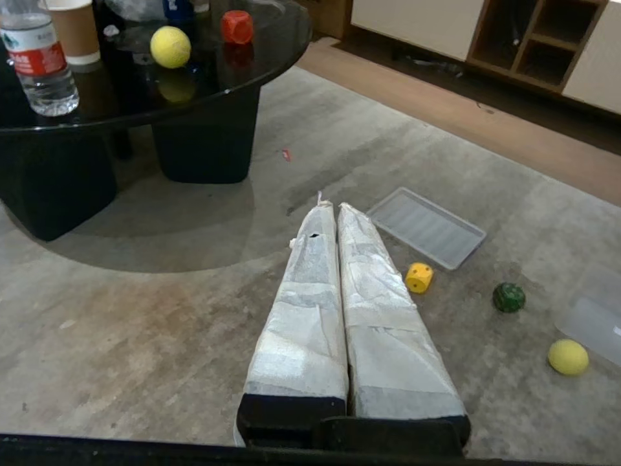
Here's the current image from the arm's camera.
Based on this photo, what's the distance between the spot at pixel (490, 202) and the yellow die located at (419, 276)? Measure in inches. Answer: 17.1 inches
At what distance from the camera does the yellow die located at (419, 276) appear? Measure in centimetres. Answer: 92.1 centimetres
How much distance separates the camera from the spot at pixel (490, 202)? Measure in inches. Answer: 47.5 inches
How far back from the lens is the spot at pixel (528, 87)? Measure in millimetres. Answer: 1734 millimetres
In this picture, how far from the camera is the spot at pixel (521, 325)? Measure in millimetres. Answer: 906 millimetres
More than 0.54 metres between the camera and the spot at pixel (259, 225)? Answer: yes
